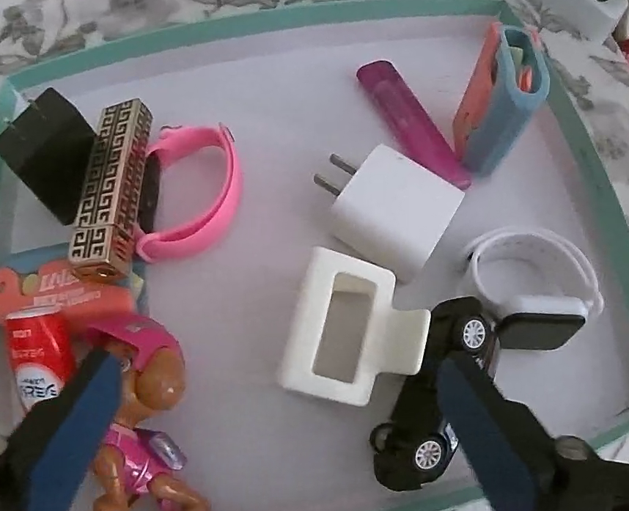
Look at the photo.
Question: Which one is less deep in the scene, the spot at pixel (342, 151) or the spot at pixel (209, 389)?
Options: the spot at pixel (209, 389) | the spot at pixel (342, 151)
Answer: the spot at pixel (209, 389)

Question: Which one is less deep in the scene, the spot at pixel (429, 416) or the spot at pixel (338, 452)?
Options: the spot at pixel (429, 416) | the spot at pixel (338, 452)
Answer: the spot at pixel (429, 416)

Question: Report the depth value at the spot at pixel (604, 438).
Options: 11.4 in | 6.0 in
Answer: 6.0 in

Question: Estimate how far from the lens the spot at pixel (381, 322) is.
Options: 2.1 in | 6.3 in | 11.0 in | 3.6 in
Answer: 6.3 in

